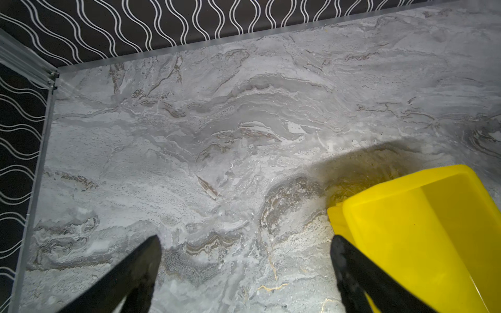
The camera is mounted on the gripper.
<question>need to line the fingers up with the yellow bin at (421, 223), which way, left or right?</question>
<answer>Pretty sure it's right.</answer>
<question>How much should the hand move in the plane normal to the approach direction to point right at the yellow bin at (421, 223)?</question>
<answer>The gripper should go 27.3 centimeters to the right and 13.1 centimeters down.</answer>
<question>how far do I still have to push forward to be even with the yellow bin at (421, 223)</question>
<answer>It's 12.9 centimeters.</answer>
